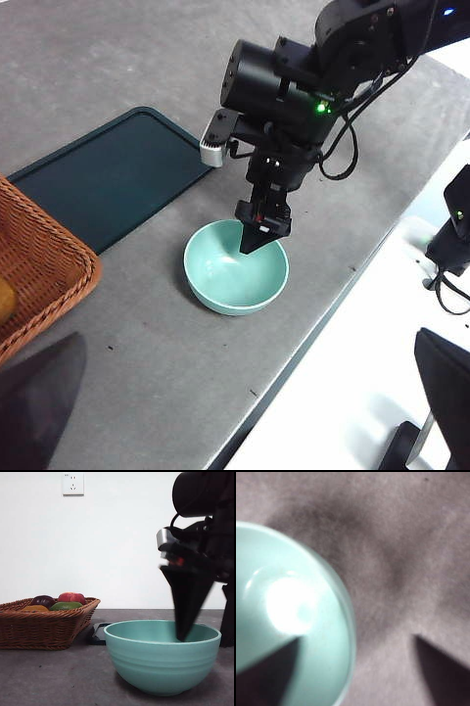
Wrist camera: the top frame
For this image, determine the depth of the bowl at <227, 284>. The z-distance from the camera to the bowl at <227, 284> is 543 millimeters.
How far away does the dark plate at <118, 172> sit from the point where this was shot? The z-distance from the camera to the dark plate at <118, 172> is 623 millimeters.
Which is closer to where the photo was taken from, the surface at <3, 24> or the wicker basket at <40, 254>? Between the surface at <3, 24> and the wicker basket at <40, 254>, the one more in the foreground is the wicker basket at <40, 254>.
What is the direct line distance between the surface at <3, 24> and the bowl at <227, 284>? Measured point to point, the surface at <3, 24> and the bowl at <227, 284> are 620 millimeters apart.
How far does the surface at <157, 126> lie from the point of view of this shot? From the lens, the surface at <157, 126> is about 690 millimeters away.
